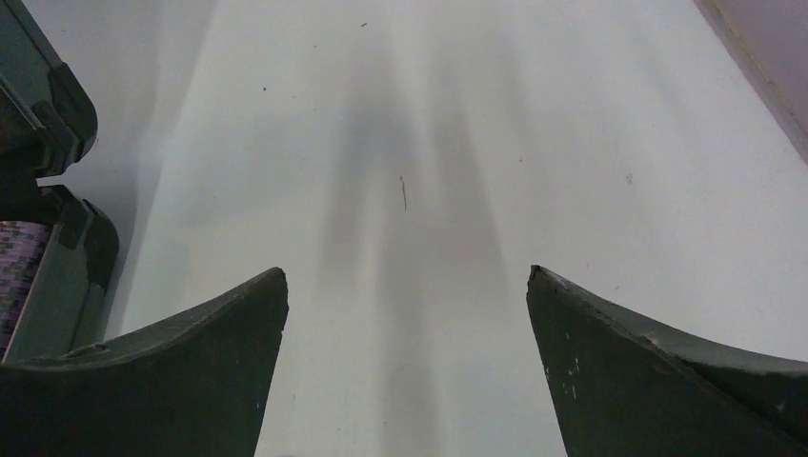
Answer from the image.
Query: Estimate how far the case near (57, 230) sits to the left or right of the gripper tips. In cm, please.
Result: left by 18.0 cm
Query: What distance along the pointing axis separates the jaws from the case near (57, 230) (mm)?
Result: 51 mm
